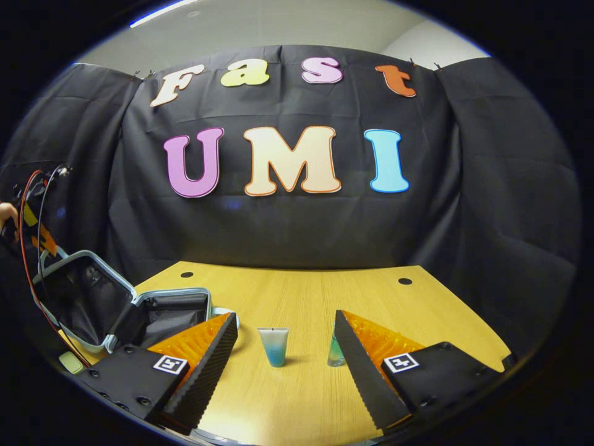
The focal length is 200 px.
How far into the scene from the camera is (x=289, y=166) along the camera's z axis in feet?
2.403

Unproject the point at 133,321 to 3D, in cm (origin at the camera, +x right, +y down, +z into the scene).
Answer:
(-38.0, 25.9, 28.7)

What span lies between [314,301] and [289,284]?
0.145 metres

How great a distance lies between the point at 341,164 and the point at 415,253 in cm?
56.3

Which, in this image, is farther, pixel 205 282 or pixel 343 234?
pixel 343 234

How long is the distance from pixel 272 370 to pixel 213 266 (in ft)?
2.070

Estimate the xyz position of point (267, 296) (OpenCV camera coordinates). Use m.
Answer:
(-0.092, 0.267, 0.591)

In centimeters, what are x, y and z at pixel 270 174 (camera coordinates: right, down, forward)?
(-9.9, -21.2, 73.5)

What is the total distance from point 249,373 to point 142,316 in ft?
1.061

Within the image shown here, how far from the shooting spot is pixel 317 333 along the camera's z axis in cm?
41.4

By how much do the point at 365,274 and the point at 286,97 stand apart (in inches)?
36.20

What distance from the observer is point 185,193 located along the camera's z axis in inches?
28.72

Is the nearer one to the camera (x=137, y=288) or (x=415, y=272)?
(x=137, y=288)

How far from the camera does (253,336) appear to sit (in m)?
0.397

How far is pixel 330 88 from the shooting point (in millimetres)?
701

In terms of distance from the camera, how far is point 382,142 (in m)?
0.715

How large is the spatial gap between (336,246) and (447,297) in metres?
0.500

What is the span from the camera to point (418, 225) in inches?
30.22

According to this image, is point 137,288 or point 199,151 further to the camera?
point 199,151

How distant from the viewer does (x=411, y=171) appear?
72.2 cm

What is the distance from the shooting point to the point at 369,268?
80.0 cm
